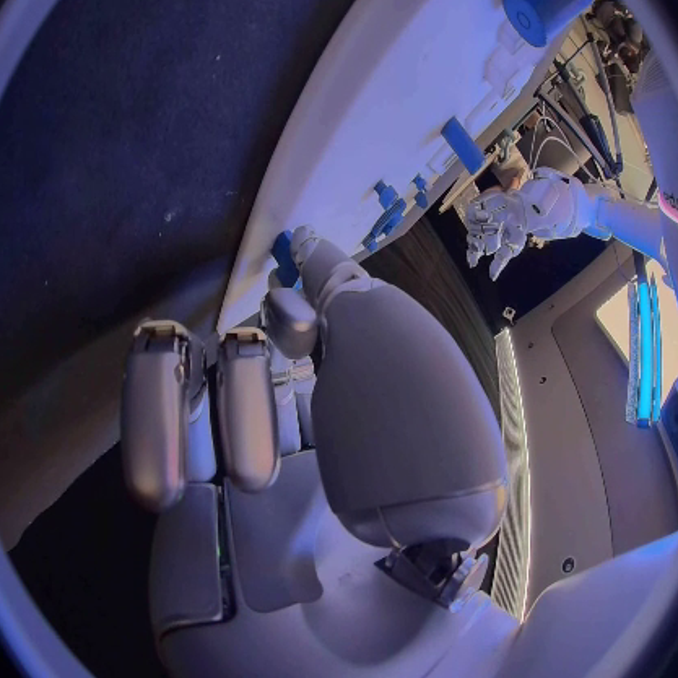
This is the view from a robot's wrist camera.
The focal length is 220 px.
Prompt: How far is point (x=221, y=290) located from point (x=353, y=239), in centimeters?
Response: The distance is about 18.3 cm.

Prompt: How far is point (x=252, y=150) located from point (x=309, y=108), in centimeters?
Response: The distance is about 2.5 cm.

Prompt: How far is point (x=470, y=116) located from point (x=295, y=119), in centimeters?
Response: The distance is about 23.6 cm.

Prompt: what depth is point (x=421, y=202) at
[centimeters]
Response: 31.7 cm from the camera.

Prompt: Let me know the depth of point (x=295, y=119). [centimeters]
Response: Approximately 6.3 cm.

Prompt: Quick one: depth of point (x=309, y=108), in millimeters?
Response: 59 mm from the camera.

